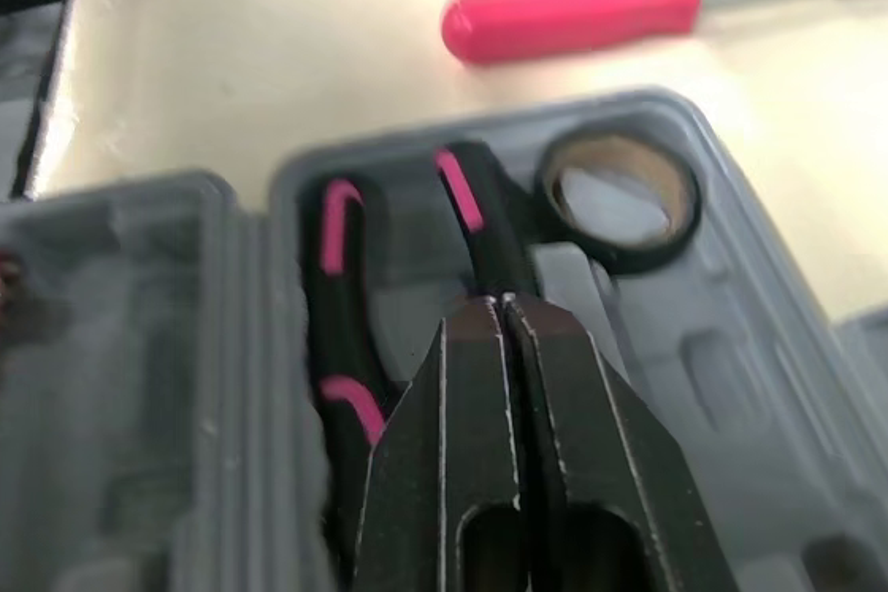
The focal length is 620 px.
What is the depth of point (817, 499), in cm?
12.5
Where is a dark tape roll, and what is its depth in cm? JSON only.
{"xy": [620, 148], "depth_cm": 16.8}
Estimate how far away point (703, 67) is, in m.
0.203
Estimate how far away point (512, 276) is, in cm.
14.2
